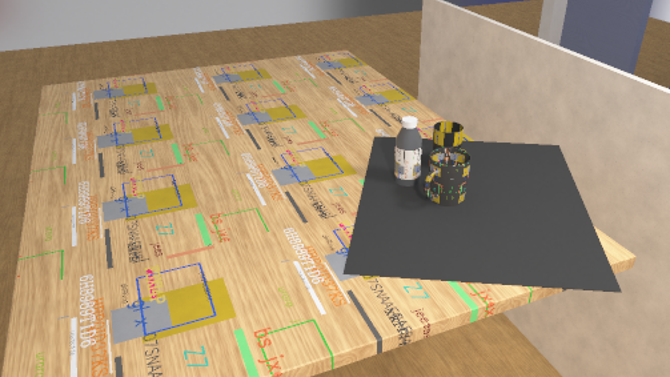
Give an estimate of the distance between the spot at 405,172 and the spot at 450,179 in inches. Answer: 4.6 inches
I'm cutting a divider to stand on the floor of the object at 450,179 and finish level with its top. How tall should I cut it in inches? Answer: 3.3 inches
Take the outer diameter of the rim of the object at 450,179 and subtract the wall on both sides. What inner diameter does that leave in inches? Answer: 2.9 inches
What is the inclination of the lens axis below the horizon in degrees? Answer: 30°
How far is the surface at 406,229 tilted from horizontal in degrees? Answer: 0°
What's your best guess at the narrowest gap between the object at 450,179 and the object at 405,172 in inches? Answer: 1.5 inches
